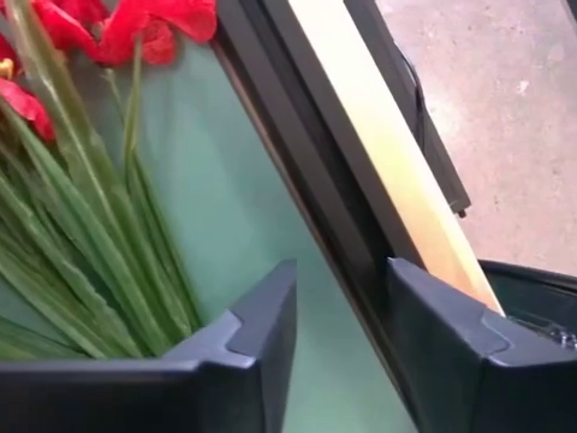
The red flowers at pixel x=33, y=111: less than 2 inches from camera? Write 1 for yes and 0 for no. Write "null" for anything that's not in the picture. 0
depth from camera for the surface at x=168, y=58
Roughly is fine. roughly 4 inches
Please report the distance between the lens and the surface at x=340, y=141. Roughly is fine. roughly 4 inches
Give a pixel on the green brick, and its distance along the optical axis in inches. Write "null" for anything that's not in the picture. null
